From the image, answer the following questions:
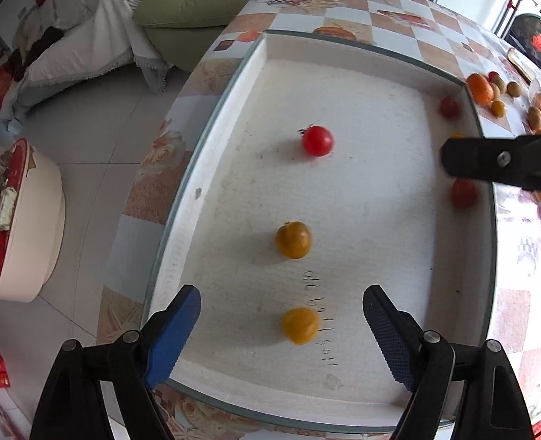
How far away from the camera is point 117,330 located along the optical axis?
0.146 metres

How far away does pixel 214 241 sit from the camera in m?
0.156

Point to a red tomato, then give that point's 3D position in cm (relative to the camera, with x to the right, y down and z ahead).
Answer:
(317,140), at (3.1, -5.2, 15.0)

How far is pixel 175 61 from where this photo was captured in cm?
77.6

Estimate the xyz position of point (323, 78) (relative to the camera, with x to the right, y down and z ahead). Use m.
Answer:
(0.048, -0.133, 0.191)

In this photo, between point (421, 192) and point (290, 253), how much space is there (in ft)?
0.358

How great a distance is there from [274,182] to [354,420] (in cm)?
16.3

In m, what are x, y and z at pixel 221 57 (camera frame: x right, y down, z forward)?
(-0.056, -0.181, 0.218)

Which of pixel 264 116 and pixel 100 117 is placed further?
pixel 100 117

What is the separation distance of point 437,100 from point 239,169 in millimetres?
212

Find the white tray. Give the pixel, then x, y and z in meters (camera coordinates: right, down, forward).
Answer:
(357, 392), at (0.055, 0.112, 0.118)

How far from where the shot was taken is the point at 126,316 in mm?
149

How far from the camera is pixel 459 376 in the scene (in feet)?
0.159

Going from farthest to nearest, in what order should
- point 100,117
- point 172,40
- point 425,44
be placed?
point 100,117
point 172,40
point 425,44

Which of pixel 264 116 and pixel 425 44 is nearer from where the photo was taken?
pixel 264 116

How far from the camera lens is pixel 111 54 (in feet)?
2.484

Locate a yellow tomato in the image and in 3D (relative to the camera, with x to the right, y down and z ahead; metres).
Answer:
(300,325), at (0.016, 0.059, 0.123)

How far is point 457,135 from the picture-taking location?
14.9 cm

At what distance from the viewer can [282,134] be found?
175 millimetres
